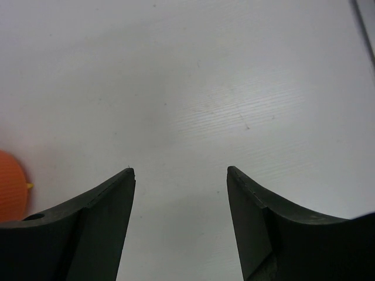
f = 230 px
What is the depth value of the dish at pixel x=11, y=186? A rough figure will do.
31 cm.
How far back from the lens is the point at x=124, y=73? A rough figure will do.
35 cm.
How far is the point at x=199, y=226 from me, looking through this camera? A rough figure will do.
33 cm.
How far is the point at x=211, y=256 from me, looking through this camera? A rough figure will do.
32 cm.
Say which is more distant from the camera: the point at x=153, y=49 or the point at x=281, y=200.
The point at x=153, y=49.
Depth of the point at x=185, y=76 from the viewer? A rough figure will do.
34 cm.
